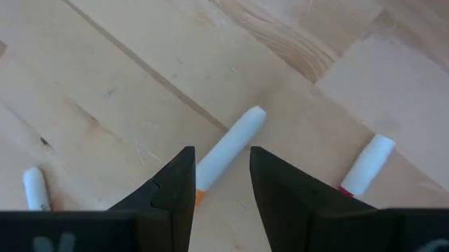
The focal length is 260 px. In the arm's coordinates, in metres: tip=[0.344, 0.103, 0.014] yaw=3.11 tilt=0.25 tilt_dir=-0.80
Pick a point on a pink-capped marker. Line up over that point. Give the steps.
Pink-capped marker: pixel (374, 155)
Where the gripper would land: (226, 142)
Error right in the picture ≈ 0.069 m
Error up in the picture ≈ -0.005 m
Picture right, in the arm's axes = (cos(yaw), sin(yaw)) = (cos(3.11), sin(3.11)) = (-1.000, 0.032)
Picture up, in the arm's axes = (-sin(yaw), cos(yaw)) = (-0.032, -1.000)
Move = error right × picture right + error up × picture up = 0.069 × (-1.000, 0.032) + (-0.005) × (-0.032, -1.000) = (-0.069, 0.007) m
New position = tip + move = (0.344, 0.103) + (-0.069, 0.007) = (0.275, 0.110) m
Distance to move = √((-0.069)² + 0.007²) = 0.069 m
Lined up to begin with (within 0.02 m)? 0.069 ≥ 0.02, so no
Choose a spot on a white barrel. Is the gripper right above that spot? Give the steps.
White barrel: pixel (37, 200)
Where the gripper would land: (226, 142)
Error right in the picture ≈ -0.112 m
Error up in the picture ≈ -0.044 m
Picture right, in the arm's axes = (cos(yaw), sin(yaw)) = (cos(3.11), sin(3.11)) = (-1.000, 0.032)
Picture up, in the arm's axes = (-sin(yaw), cos(yaw)) = (-0.032, -1.000)
Move = error right × picture right + error up × picture up = -0.112 × (-1.000, 0.032) + (-0.044) × (-0.032, -1.000) = (0.113, 0.040) m
New position = tip + move = (0.344, 0.103) + (0.113, 0.040) = (0.457, 0.143) m
Distance to move = √(0.113² + 0.040²) = 0.120 m
Lined up (within 0.02 m)? 0.120 ≥ 0.02, so no
